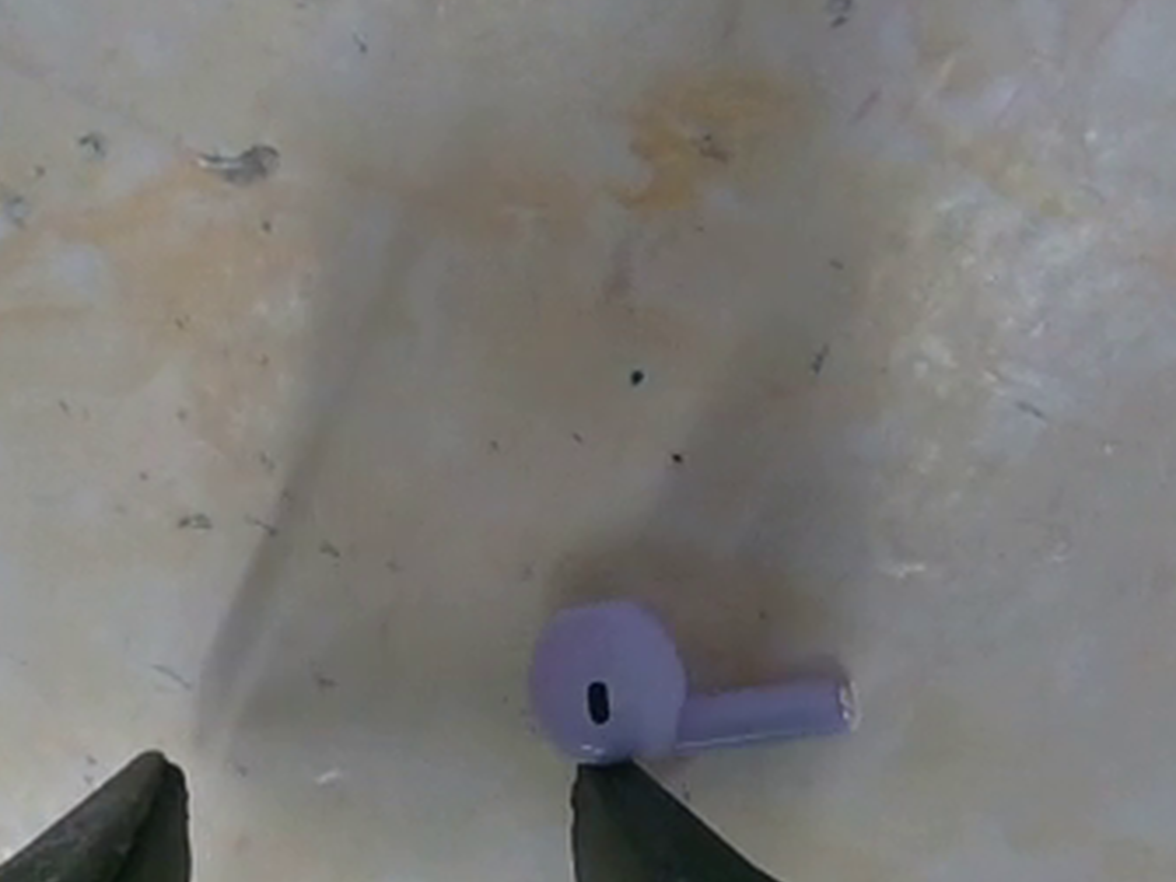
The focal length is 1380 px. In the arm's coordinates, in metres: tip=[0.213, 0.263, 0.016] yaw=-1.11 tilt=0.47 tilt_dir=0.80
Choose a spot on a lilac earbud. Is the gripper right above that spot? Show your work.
Lilac earbud: at (614, 701)
Going straight down, the gripper lands at: (397, 753)
Gap right in the picture ≈ 0.023 m
Gap up in the picture ≈ 0.011 m
Picture right, in the arm's axes = (cos(yaw), sin(yaw)) = (cos(-1.11), sin(-1.11)) = (0.445, -0.896)
Picture up, in the arm's axes = (-sin(yaw), cos(yaw)) = (0.896, 0.445)
Move = gap right × picture right + gap up × picture up = 0.023 × (0.445, -0.896) + 0.011 × (0.896, 0.445) = (0.020, -0.016) m
Target = tip + move = (0.213, 0.263) + (0.020, -0.016) = (0.233, 0.247) m
Distance to move = √(0.020² + (-0.016)²) = 0.026 m
Lined up (within 0.02 m)? 0.026 ≥ 0.02, so no
